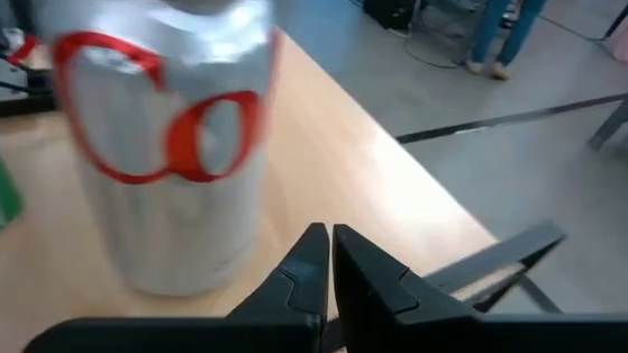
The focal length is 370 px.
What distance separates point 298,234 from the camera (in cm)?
19.2

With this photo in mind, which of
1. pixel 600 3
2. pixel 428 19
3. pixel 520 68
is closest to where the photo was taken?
pixel 520 68

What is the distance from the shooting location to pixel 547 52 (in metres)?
3.620

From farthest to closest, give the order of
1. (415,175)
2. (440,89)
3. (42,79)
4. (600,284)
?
1. (440,89)
2. (600,284)
3. (42,79)
4. (415,175)

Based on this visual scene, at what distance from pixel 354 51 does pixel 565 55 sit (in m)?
2.268

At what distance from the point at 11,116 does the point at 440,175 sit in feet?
5.903

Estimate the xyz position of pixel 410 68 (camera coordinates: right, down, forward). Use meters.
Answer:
(0.738, -0.830, 2.828)

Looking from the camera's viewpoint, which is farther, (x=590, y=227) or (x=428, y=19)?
(x=428, y=19)

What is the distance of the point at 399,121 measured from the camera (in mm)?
2226

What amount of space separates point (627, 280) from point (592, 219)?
359 millimetres

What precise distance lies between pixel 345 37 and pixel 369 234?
10.156 ft

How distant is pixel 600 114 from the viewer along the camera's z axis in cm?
278.2

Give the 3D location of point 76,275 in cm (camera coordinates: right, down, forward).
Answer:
(-20.0, 8.4, 29.9)

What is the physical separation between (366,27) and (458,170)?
6.188 feet

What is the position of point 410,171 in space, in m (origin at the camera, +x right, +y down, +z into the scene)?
(0.065, -0.003, 0.250)

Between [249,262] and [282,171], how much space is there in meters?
0.069

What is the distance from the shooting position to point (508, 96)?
275.6cm

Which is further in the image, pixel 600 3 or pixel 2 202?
pixel 600 3

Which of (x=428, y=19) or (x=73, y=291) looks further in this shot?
(x=428, y=19)

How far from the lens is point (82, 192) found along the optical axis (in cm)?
36.2

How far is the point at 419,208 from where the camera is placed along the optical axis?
0.737ft

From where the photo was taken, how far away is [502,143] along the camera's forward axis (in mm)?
2249

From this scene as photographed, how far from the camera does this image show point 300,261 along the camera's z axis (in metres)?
0.079
